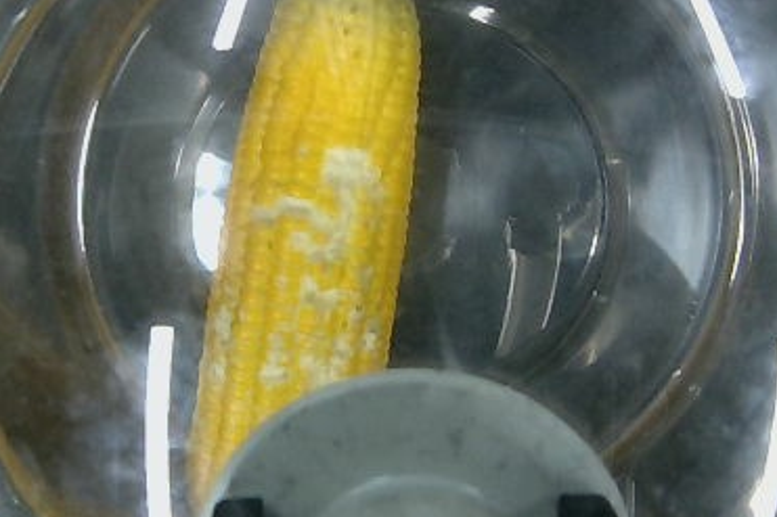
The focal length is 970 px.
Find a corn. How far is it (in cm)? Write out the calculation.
Position in the image: (302, 298)
Endpoints: (232, 176), (406, 204)
Apparent span = √((406 − 232)² + (204 − 176)²) = 176 px
True span ≈ 4.4 cm
Depth = focal length × true span ÷ apparent span = 970 × 4.4 ÷ 176 = 24.2 cm
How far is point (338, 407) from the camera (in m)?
0.15
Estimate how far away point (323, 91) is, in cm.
23.2
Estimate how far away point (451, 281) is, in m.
0.30
